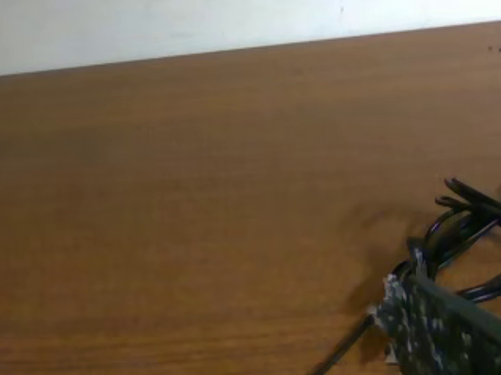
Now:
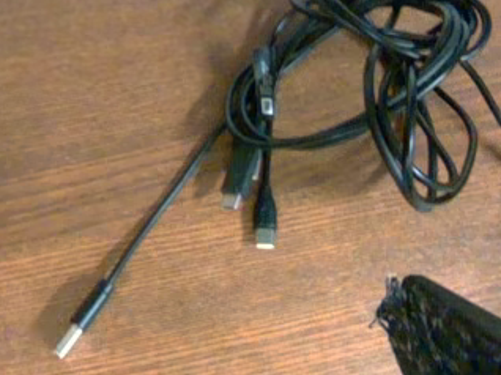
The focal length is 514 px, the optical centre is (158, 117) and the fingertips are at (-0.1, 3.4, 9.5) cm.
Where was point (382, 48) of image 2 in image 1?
out of view
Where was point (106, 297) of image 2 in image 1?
out of view
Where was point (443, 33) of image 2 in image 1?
out of view
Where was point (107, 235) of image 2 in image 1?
out of view
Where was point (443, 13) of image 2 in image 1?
out of view
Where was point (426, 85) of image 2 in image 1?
out of view
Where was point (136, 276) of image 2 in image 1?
out of view
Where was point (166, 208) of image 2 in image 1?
[331, 366]
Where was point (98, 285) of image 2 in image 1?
out of view
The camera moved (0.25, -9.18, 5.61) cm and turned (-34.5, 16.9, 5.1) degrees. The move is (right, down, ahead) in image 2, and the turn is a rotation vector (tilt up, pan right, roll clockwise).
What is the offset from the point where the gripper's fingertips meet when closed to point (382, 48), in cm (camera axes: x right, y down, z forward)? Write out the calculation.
Same point in image 1: out of view, so can't triangulate
Depth: about 20.6 cm
Right of the camera = (x - centre x) * depth / focal length = (382 - 158) * 20.6 / 514 = 9.0 cm
Down from the camera = (y - centre y) * depth / focal length = (48 - 117) * 20.6 / 514 = -2.8 cm
From the fingertips = (right, down, depth) - fingertips = (9.0, -2.8, 20.6) - (-0.1, 3.4, 9.5) = (9.1, -6.2, 11.1) cm
Between the fingers? no
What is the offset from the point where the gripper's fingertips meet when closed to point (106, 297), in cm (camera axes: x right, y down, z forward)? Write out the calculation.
Same point in image 1: out of view, so can't triangulate
Depth: about 21.0 cm
Right of the camera = (x - centre x) * depth / focal length = (106 - 158) * 21.0 / 514 = -2.1 cm
Down from the camera = (y - centre y) * depth / focal length = (297 - 117) * 21.0 / 514 = 7.4 cm
From the fingertips = (right, down, depth) - fingertips = (-2.1, 7.4, 21.0) - (-0.1, 3.4, 9.5) = (-2.0, 4.0, 11.5) cm
Between the fingers? no
